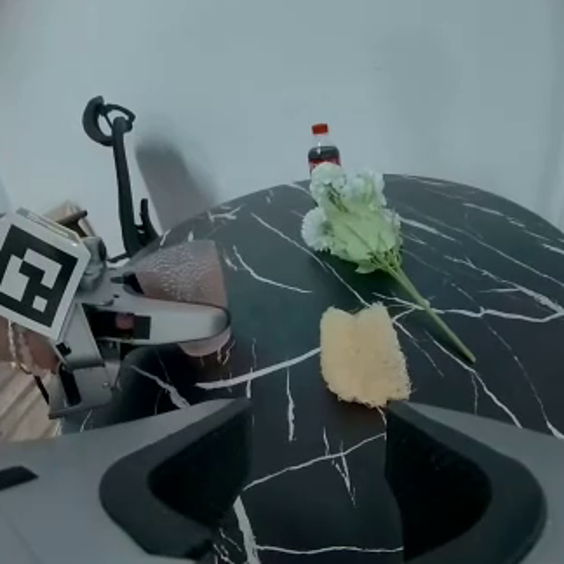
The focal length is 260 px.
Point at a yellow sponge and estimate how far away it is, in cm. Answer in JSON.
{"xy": [362, 357], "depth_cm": 19.9}
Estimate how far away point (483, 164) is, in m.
0.711
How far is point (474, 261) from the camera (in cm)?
31.2
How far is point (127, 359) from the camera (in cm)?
26.0
